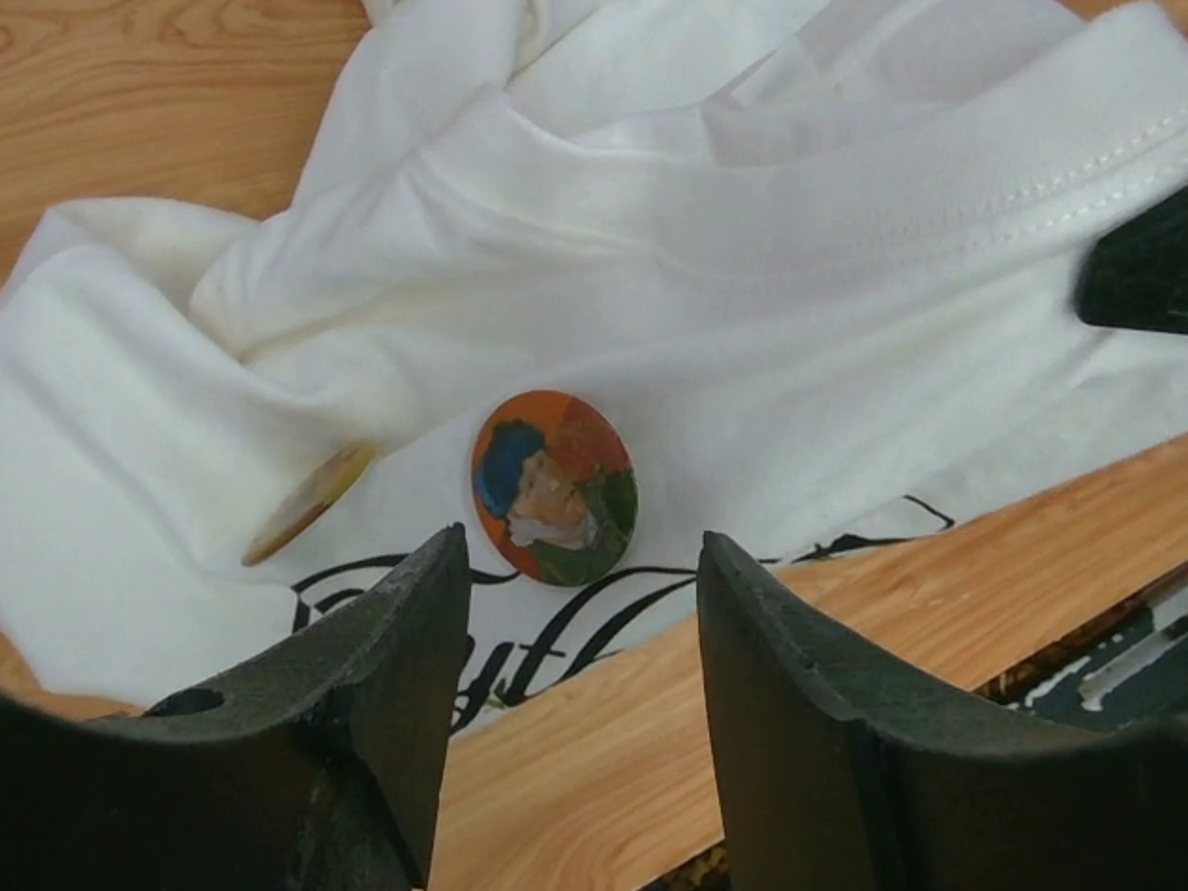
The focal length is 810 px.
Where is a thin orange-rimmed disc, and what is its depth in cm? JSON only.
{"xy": [329, 481], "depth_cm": 20.8}
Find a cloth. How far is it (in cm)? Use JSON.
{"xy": [723, 211], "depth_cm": 15.9}
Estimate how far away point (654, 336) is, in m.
0.166
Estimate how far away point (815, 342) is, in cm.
14.3
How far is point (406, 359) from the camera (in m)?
0.210
